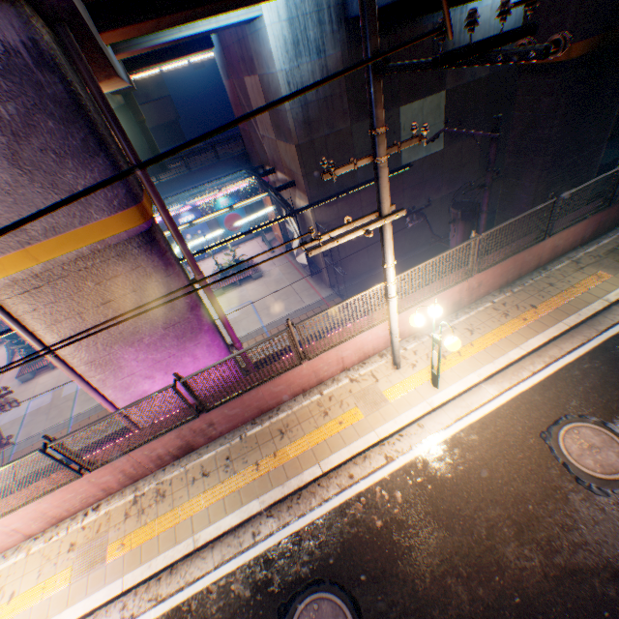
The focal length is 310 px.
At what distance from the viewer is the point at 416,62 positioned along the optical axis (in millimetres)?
3301

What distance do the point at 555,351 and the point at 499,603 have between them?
5340 mm

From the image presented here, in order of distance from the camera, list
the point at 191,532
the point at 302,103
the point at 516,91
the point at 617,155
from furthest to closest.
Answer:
the point at 617,155
the point at 302,103
the point at 516,91
the point at 191,532

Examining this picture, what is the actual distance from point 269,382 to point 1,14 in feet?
23.0

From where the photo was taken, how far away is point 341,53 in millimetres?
14086

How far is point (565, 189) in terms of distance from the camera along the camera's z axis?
1050 cm

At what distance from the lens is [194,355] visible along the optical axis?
7.95 meters

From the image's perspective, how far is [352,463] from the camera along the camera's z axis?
6547 millimetres

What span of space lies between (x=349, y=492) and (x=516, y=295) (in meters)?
6.97

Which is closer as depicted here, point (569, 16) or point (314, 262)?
point (569, 16)

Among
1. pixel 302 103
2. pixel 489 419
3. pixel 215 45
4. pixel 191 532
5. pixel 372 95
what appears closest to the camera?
pixel 372 95

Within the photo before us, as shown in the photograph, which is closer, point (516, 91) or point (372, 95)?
point (372, 95)

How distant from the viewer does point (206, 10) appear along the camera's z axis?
7.98 m

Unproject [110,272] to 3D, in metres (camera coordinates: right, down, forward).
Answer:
(-3.92, -0.73, 6.11)

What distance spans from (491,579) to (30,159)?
9639 mm

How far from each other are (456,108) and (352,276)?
1136cm

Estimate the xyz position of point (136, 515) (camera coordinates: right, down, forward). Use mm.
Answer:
(-3667, 4386, 6574)

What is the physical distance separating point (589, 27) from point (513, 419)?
9552mm

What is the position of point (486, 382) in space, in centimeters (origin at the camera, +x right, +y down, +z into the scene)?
(414, 170, 721)

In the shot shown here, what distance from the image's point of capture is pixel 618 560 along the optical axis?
465 cm

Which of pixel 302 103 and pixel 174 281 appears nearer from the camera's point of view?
pixel 174 281

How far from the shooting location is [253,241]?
29.3 m

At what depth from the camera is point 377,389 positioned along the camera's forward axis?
24.7 ft
